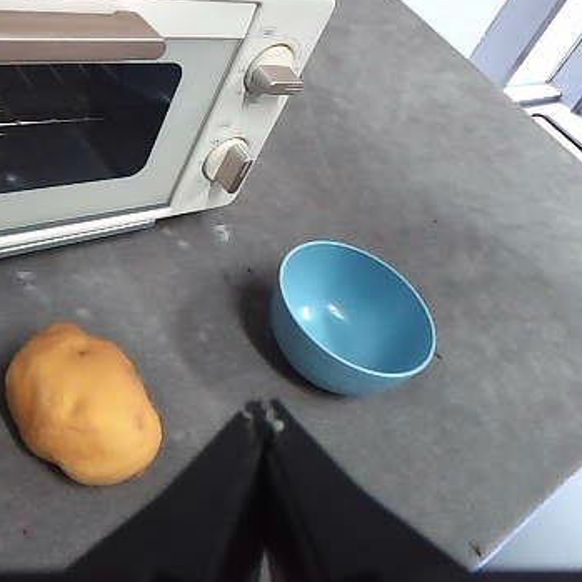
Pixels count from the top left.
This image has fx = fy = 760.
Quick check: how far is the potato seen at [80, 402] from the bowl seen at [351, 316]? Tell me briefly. 9.8 inches or so.
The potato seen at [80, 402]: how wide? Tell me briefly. Looks like 2.7 inches.
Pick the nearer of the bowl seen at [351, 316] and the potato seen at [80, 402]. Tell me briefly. Going with the potato.
